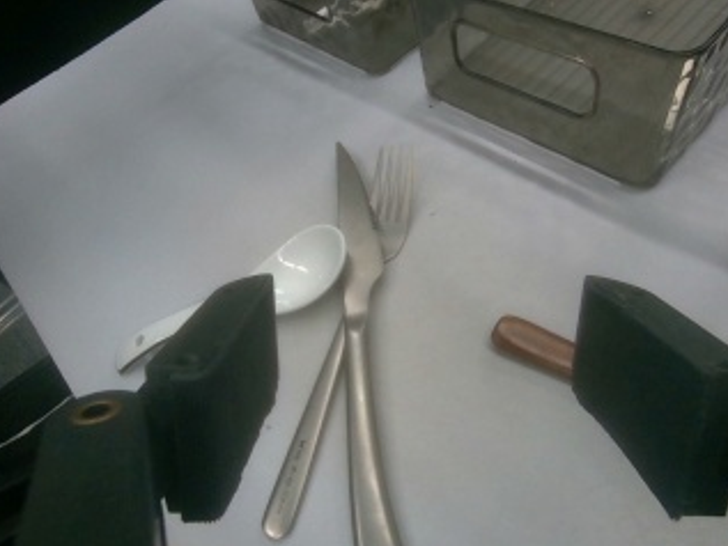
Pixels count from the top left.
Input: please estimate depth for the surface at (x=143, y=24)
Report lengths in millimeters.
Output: ~463mm
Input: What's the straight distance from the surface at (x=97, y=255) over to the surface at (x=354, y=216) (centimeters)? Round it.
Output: ~17cm
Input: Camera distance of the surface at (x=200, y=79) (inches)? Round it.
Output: ~15in
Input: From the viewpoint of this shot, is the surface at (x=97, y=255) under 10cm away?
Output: no
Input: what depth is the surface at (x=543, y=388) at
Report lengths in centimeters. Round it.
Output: ~20cm
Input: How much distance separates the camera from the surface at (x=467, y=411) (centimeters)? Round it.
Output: ~21cm
